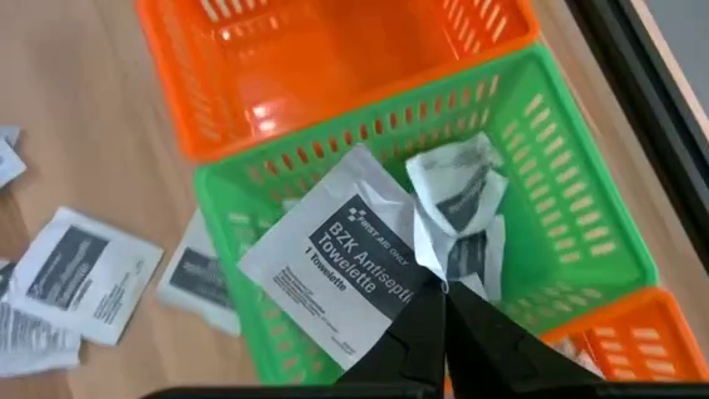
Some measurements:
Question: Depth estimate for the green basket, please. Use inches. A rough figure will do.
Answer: 8 in

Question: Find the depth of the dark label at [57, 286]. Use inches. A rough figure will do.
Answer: 8 in

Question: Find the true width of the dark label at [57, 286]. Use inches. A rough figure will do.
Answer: 1 in

